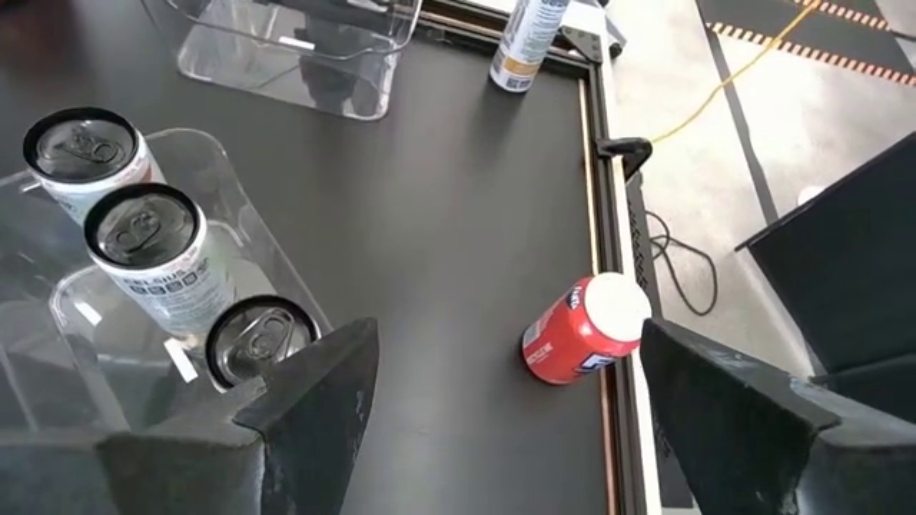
lateral/vertical alignment correction for the silver can at column 88, row 155

Left by 0.222 m / up by 0.020 m.

Distance from the jaw tips to the red can at column 587, row 334 along the approach axis?

0.202 m.

Robot self-check: advance 0.33 m in gripper direction; still short of the silver can at column 88, row 155? (Y/N)

N.

For alignment with the red can at column 587, row 334, would you move the gripper left or right?

Right.

